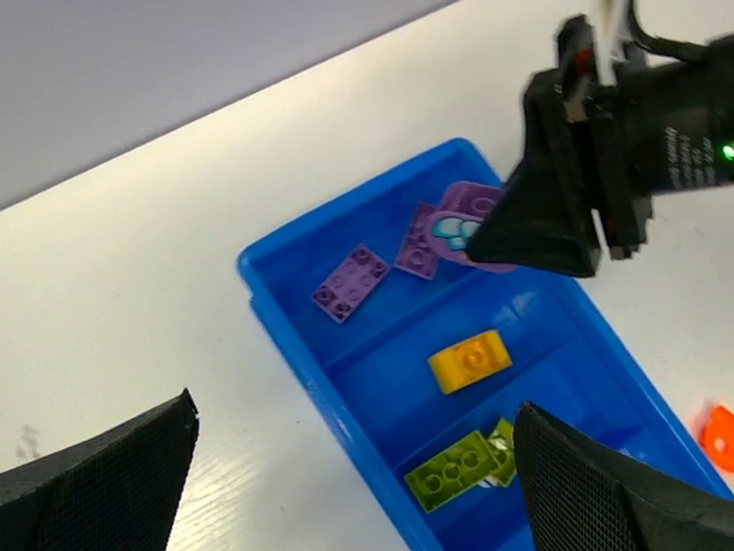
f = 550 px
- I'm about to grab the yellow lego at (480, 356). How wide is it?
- About 1.2 inches
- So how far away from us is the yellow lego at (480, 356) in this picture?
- About 17.3 inches
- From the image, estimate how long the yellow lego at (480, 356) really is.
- About 2.3 inches
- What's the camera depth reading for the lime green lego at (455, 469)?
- About 15.8 inches
